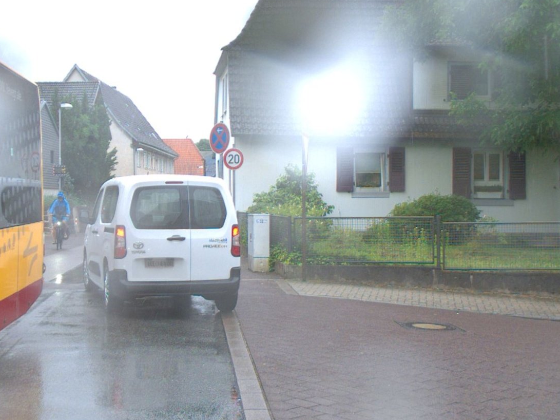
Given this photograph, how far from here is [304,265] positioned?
15335 millimetres

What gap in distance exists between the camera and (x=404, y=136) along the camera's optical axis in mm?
24691

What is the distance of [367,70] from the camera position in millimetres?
26517

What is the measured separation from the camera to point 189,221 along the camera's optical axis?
10.6 meters

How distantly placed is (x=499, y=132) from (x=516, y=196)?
3383 mm

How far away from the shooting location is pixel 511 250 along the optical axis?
20835 millimetres

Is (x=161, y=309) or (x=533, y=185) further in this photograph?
(x=533, y=185)

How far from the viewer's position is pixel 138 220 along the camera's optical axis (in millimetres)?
10411

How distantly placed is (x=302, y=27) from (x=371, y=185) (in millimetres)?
5904

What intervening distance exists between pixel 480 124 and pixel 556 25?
317 inches

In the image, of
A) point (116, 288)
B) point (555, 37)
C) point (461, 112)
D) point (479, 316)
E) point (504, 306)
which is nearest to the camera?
point (116, 288)

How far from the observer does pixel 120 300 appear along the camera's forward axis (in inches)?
410

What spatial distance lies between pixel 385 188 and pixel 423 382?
17920 millimetres

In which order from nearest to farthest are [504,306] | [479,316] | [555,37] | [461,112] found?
[479,316]
[504,306]
[555,37]
[461,112]

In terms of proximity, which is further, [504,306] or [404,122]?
[404,122]

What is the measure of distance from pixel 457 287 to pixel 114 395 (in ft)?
23.2

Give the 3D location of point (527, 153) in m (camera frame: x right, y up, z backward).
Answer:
(7.34, 1.60, -25.39)

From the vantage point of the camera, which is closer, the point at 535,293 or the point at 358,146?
the point at 535,293

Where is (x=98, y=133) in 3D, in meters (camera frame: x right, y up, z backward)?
(-11.02, 4.40, -49.55)

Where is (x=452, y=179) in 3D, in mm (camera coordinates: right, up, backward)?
(5152, 873, -25383)

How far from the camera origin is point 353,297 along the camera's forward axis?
13.4 meters

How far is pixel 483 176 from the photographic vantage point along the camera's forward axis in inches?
1022

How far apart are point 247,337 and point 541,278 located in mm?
7180
